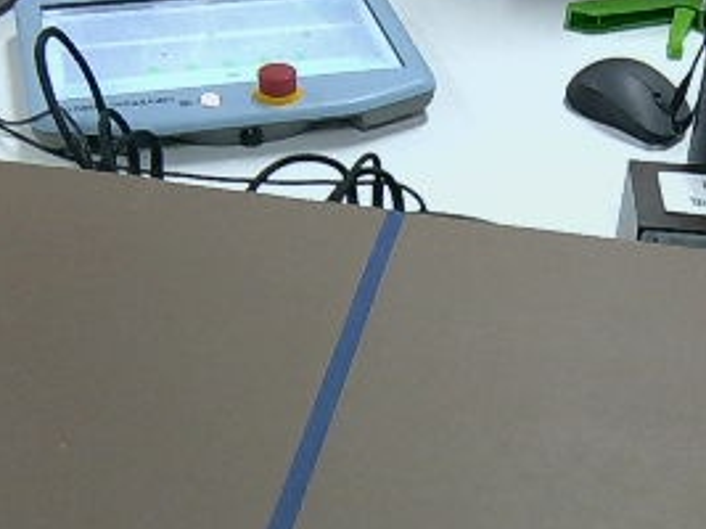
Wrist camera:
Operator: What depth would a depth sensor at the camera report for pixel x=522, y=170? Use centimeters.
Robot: 91.7
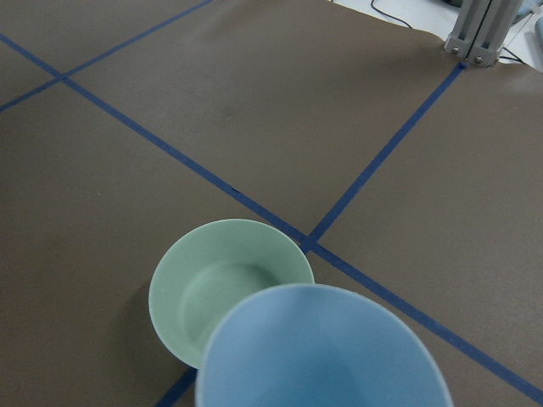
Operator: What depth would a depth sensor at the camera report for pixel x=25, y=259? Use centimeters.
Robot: 35.1
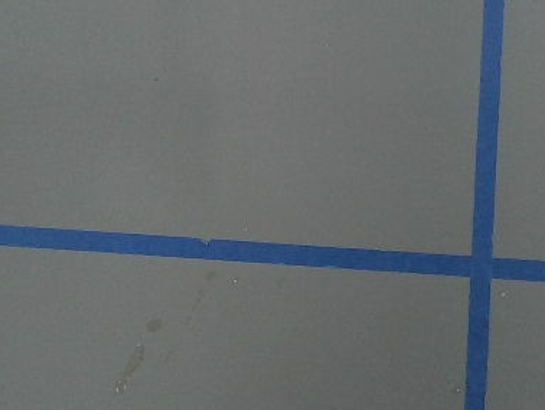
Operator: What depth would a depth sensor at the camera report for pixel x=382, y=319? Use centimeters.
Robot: 32.2
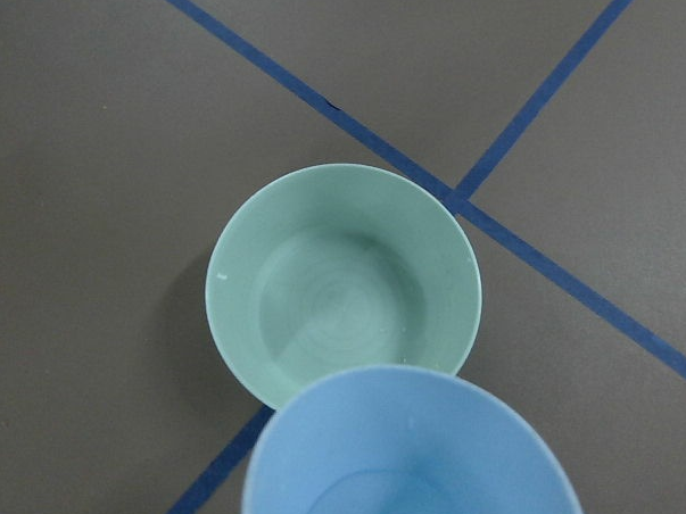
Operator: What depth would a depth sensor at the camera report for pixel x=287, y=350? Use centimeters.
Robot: 26.3
